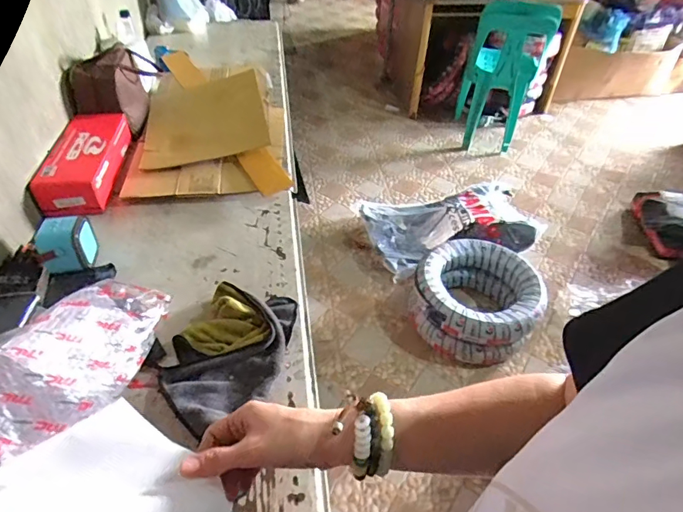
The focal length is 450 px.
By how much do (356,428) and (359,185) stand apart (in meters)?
2.26

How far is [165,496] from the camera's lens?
343 mm

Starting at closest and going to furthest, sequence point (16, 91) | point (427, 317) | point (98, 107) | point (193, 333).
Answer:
1. point (193, 333)
2. point (16, 91)
3. point (98, 107)
4. point (427, 317)

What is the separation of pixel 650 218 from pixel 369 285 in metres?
1.49

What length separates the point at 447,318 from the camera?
5.228 ft

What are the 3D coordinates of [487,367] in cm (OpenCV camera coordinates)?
(53.5, 40.7, 163.8)

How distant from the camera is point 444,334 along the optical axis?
1.63m

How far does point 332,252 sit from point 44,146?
4.291 feet

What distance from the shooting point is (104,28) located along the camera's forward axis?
138.9cm

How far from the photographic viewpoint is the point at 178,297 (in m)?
0.82

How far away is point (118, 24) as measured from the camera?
1403 mm

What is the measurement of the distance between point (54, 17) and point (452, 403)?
1.28 m

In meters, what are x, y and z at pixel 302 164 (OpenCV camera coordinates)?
(-0.227, -0.540, 2.630)

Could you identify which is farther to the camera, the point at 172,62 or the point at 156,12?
the point at 156,12

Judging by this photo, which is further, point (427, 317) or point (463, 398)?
point (427, 317)

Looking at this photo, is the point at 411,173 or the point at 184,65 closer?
the point at 184,65

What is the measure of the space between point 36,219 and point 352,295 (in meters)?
1.24

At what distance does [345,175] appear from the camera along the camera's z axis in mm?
2607

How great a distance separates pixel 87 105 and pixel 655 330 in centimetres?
130.1

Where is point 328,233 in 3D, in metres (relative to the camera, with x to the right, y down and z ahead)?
(-0.064, -0.113, 2.240)

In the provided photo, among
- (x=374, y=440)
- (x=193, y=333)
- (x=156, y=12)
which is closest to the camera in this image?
(x=374, y=440)

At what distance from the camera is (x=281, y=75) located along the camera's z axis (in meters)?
1.61

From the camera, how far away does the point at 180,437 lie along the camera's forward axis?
0.63 metres
